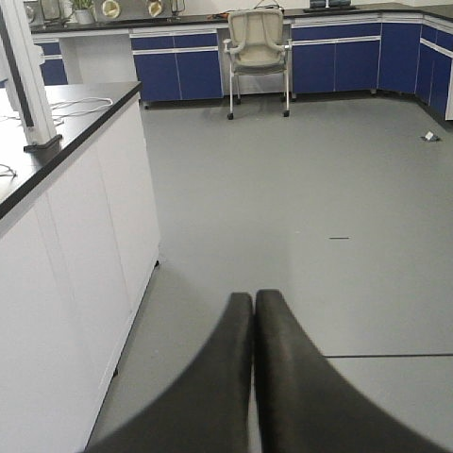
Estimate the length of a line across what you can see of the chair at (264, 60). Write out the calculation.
Physical size ≈ 51.3 cm
Endpoints: (229, 62), (289, 59)
Size in the image = sqrt((289 - 229)^2 + (62 - 59)^2) = 60 px
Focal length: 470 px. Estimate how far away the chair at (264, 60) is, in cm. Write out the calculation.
Distance from the camera = focal length * physical size / size in the image = 470 * 51.3 / 60 = 401.9 cm
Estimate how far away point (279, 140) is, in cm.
349.6
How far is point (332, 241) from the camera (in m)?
2.161
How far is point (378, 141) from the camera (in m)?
3.315
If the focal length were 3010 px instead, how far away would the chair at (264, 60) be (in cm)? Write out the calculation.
Distance from the camera = focal length * physical size / size in the image = 3010 * 51.3 / 60 = 2573.6 cm
